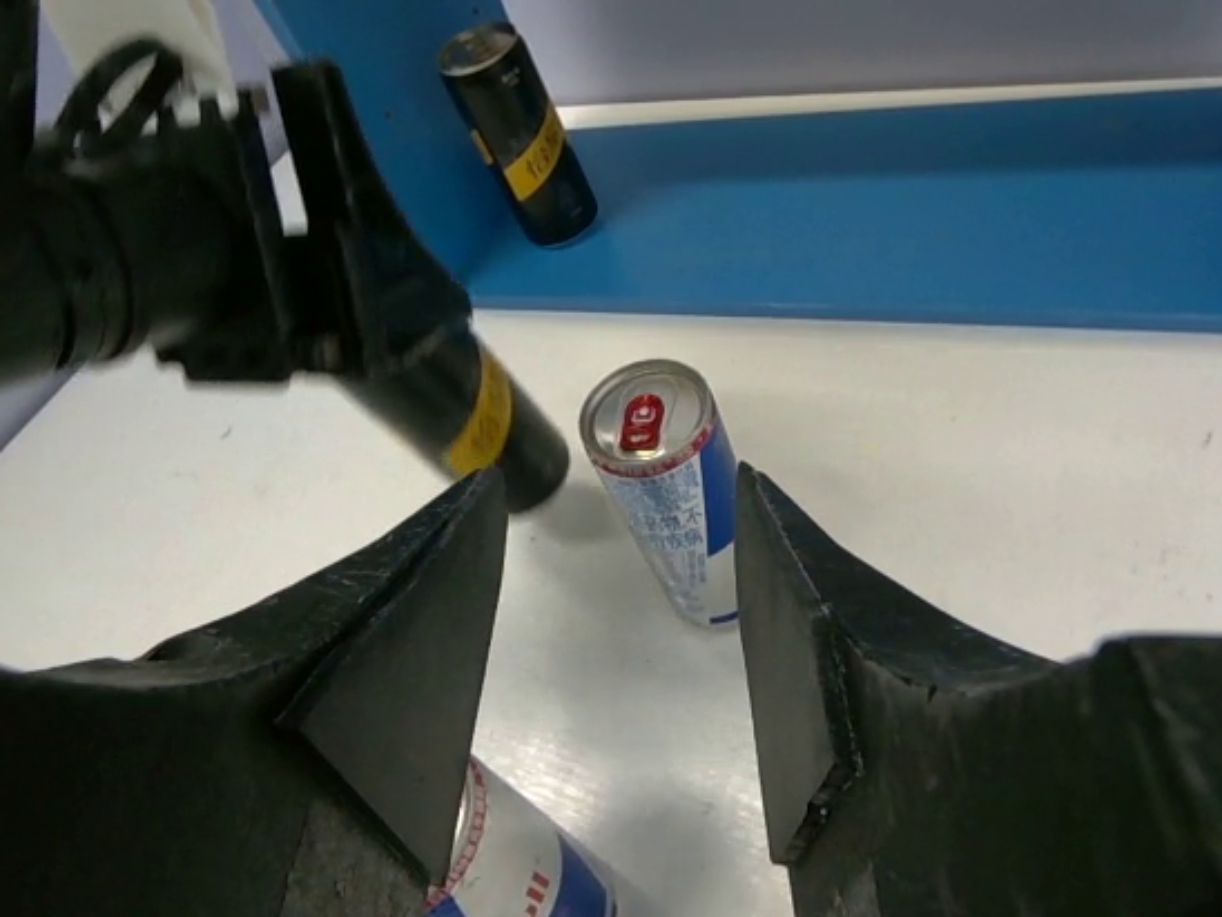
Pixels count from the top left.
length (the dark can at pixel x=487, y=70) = 15.0cm
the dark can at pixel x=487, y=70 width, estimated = 5.5cm
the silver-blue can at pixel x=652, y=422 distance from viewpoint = 32.7cm
